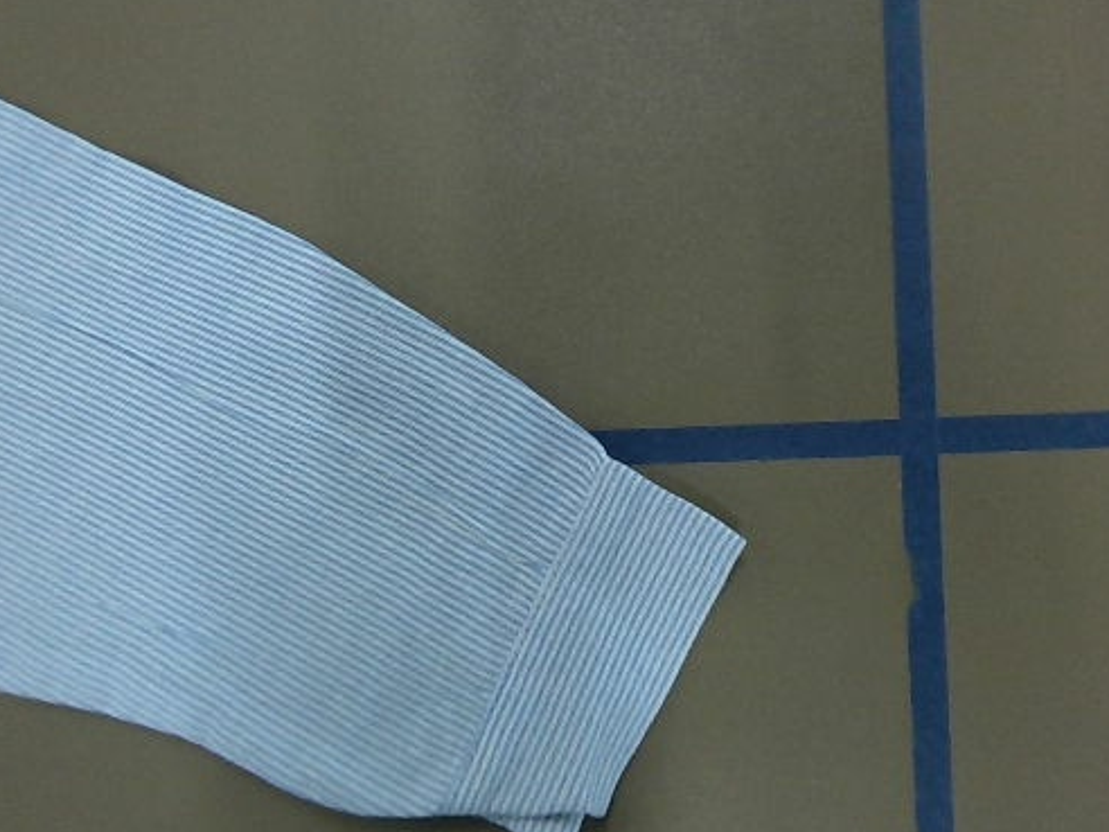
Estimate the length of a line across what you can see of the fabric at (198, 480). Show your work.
Physical size ≈ 14.5 cm
Endpoints: (92, 709), (308, 247)
Apparent size = √((308 - 92)² + (709 - 247)²) = 510 px
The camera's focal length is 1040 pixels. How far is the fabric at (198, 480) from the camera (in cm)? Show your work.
Distance from the camera = focal length · physical size / apparent size = 1040 · 14.5 / 510 = 29.6 cm
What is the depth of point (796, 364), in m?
0.287
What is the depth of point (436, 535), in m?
0.291
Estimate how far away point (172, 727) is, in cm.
29.3
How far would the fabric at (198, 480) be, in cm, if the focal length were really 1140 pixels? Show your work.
Distance from the camera = focal length · physical size / apparent size = 1140 · 14.5 / 510 = 32.4 cm
